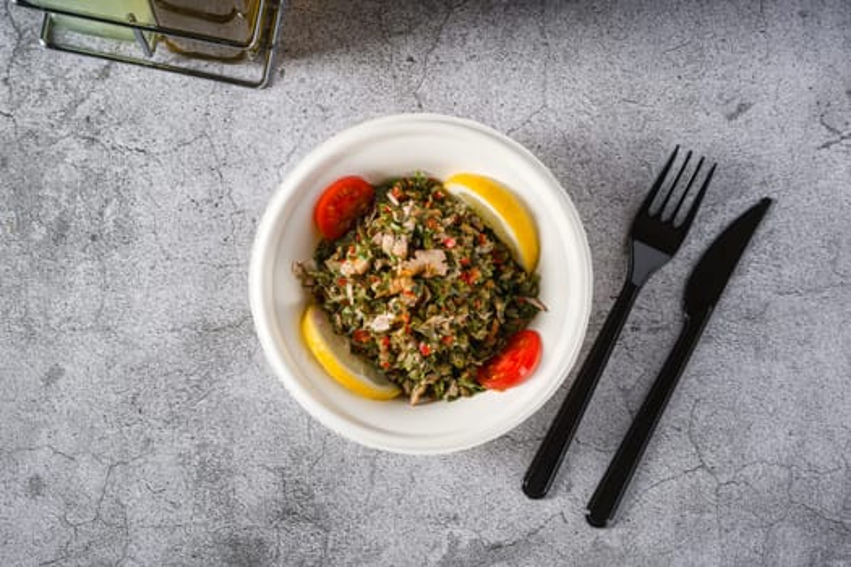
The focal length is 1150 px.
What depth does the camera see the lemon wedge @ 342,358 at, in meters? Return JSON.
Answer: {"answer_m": 0.527}
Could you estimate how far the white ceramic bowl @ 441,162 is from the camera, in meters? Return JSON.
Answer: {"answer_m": 0.545}
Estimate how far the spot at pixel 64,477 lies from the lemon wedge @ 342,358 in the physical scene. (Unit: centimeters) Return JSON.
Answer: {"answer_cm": 18.2}
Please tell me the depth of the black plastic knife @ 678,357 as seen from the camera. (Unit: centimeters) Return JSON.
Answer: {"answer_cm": 58.7}
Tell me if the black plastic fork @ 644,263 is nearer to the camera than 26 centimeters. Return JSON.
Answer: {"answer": false}
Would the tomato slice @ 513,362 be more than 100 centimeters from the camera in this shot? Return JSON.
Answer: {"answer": false}
